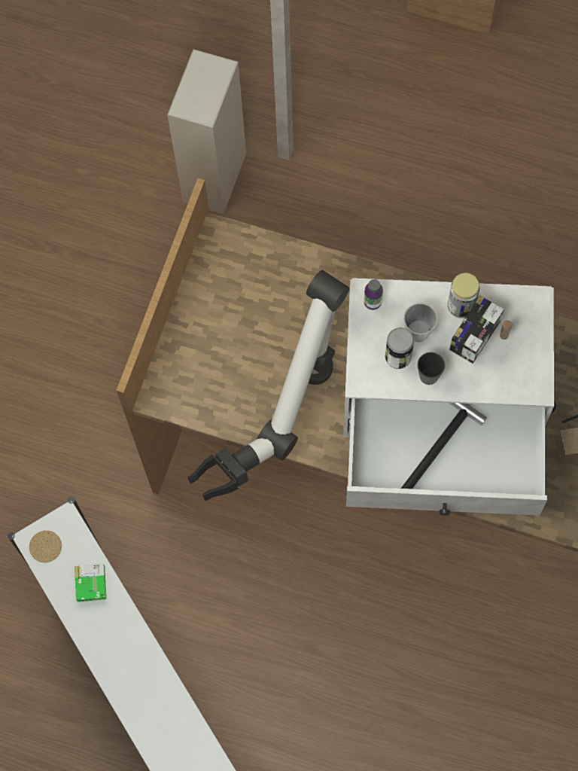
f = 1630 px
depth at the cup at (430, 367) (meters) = 4.0
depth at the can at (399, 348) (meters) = 3.9
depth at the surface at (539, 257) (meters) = 5.4
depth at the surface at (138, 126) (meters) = 5.6
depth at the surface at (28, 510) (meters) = 5.1
